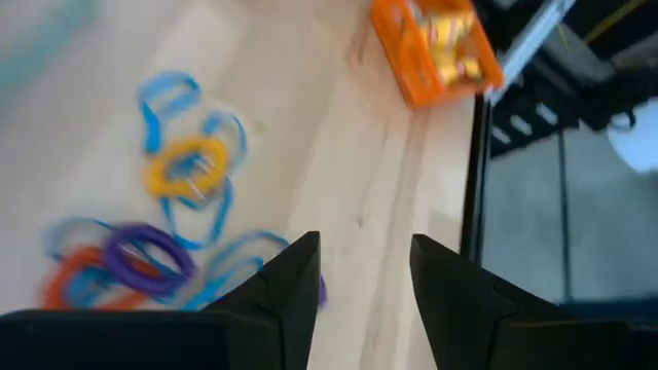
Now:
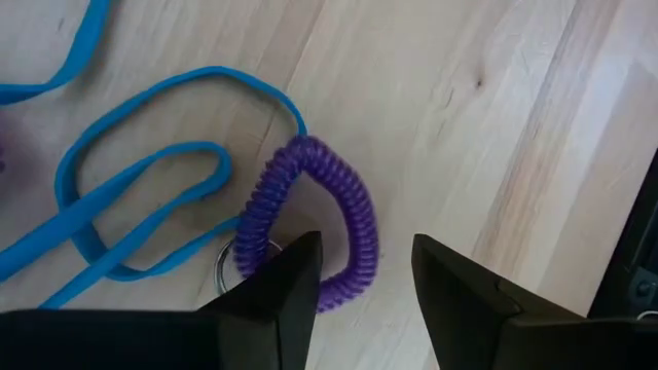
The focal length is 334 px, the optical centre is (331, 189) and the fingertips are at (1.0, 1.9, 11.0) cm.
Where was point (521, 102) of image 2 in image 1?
[381, 231]
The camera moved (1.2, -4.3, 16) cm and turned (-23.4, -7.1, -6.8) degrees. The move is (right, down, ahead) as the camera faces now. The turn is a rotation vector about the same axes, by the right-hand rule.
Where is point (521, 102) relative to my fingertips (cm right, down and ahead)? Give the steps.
In image 1: (381, 231)
Lens distortion: small
Without the rotation = (381, 231) rotated by (23.4, 7.1, 6.8) degrees = (430, 100)
Parallax in x = 430 - 521 = -91 px
Pixels from centre = 430 - 331 = 99 px
Depth = (focal length * move right - pixels from centre * move ahead) / parallax = (334 * 1.2 - 99 * 16) / (-91) = (400.8 - 1584) / (-91) = -1183.2 / (-91) = 13.0 cm
Right of the camera = (x - centre x) * depth / focal length = (521 - 331) * 13.0 / 334 = 7.4 cm
Down from the camera = (y - centre y) * depth / focal length = (102 - 189) * 13.0 / 334 = -3.4 cm
Offset = (right, down, depth) - fingertips = (7.4, -3.4, 13.0) - (1.0, 1.9, 11.0) = (6.4, -5.3, 2.0) cm
Would the fingertips close on that exact spot? no
